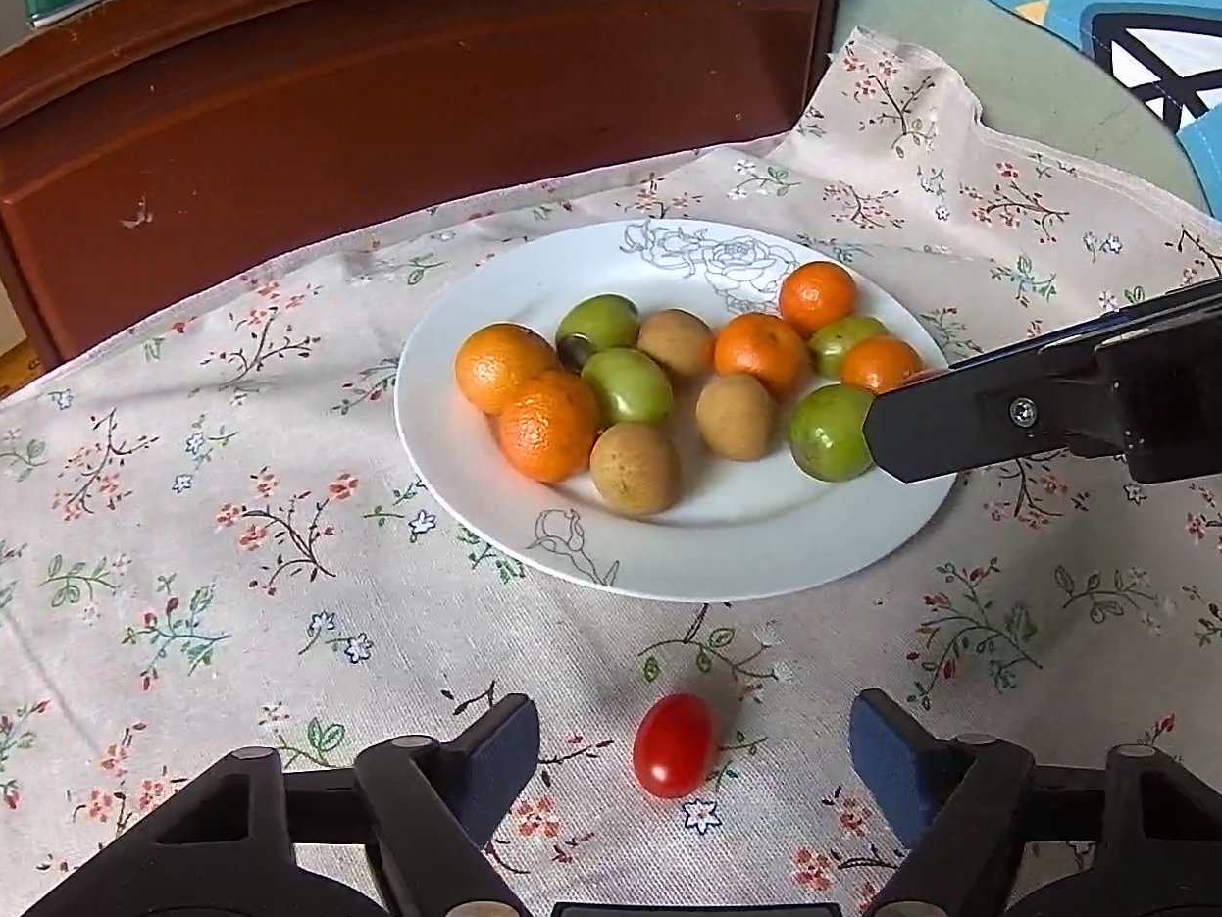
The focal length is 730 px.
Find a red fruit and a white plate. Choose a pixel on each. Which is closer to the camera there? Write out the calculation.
Red fruit: pixel (673, 749), depth ≈ 16.8 cm
White plate: pixel (748, 532), depth ≈ 21.8 cm
Compare the depths: 16.8 < 21.8
Answer: red fruit
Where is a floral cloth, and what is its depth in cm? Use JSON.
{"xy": [187, 549], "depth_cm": 20.6}
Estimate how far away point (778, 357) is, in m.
0.244
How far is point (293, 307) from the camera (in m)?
0.273
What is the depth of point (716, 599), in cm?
19.5
